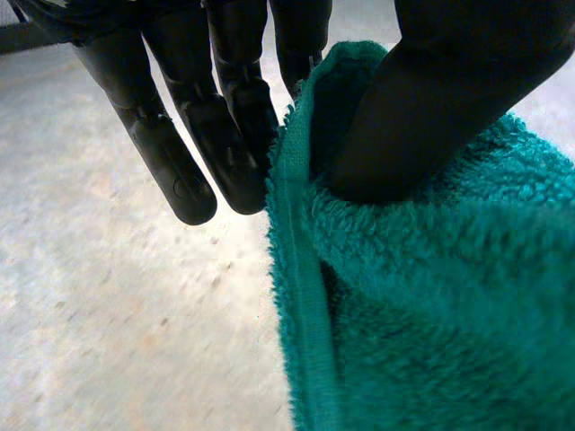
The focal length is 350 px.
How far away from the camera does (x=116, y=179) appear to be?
2.536 ft

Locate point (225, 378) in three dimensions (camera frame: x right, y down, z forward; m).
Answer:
(-0.094, 0.242, 0.530)

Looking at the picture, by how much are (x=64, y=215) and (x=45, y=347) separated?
270 mm

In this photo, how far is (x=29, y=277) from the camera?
24.68 inches

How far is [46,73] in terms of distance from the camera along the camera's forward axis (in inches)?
39.96

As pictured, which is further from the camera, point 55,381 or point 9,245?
point 9,245

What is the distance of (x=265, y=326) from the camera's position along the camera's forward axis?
57.8 cm

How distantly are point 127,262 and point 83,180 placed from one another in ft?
0.833

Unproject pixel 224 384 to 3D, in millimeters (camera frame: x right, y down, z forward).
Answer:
(-96, 249, 524)

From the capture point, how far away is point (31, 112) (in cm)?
90.7

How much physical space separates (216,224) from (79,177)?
1.128ft

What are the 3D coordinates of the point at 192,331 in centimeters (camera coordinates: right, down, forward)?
(-15.6, 18.4, 57.2)

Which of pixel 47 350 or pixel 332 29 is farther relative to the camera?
pixel 332 29

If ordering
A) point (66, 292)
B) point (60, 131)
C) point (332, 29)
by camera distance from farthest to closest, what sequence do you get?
1. point (332, 29)
2. point (60, 131)
3. point (66, 292)

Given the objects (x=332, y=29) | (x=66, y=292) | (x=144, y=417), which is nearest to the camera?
(x=144, y=417)

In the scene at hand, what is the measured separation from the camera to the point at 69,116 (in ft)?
2.953

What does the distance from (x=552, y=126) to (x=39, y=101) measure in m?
1.349

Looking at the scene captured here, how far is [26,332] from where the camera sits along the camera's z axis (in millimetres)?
568

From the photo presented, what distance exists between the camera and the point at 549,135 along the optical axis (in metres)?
0.877

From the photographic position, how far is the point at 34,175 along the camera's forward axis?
2.541 ft

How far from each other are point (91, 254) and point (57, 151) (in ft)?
1.081

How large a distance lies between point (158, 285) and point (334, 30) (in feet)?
3.361
